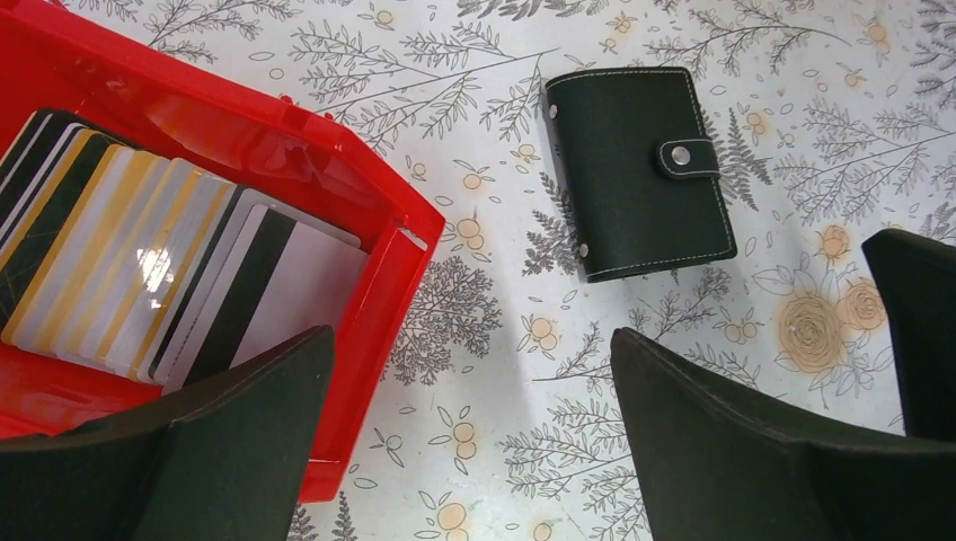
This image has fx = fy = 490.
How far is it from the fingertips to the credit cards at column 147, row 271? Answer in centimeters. 13.8 cm.
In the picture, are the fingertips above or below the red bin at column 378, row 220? Below.
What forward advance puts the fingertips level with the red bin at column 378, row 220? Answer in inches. 2.5 in.
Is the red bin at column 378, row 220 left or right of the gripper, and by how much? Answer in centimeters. Left by 4.0 cm.
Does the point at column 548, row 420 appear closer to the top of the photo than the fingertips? No.
